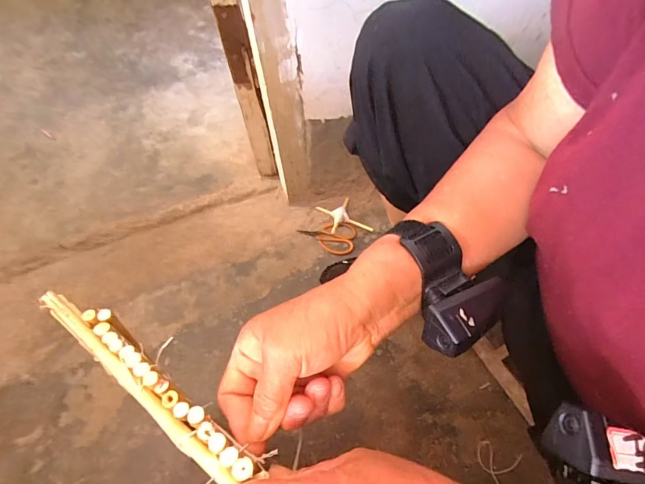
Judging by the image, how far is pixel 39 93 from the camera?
1072 millimetres

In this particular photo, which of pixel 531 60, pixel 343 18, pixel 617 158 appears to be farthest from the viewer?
pixel 531 60

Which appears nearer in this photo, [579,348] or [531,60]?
[579,348]

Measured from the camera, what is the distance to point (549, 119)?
0.250 meters

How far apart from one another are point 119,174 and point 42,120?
33.5 centimetres

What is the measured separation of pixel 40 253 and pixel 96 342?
67.4 centimetres

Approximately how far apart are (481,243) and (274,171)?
0.630 meters

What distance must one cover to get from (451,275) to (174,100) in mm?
1016

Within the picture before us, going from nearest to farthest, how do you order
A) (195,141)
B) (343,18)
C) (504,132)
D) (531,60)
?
1. (504,132)
2. (343,18)
3. (531,60)
4. (195,141)

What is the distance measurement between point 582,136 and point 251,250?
65.4 cm

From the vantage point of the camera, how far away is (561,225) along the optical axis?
0.218 metres

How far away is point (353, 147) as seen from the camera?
43.0 centimetres

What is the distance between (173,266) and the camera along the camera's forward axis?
74.5 cm

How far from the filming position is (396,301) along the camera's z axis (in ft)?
0.793

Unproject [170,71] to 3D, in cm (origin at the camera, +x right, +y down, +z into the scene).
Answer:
(-43.8, -49.4, 108.9)

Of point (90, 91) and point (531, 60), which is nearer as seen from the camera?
point (531, 60)

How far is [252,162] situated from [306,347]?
689 mm

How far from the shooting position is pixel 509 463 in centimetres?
52.9

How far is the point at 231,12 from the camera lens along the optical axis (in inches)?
22.02

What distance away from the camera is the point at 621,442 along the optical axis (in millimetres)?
173

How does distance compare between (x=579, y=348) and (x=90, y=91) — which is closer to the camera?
(x=579, y=348)

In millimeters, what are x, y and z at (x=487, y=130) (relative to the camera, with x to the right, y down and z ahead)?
(144, -96, 303)

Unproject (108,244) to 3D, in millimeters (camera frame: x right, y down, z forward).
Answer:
(-441, 5, 783)
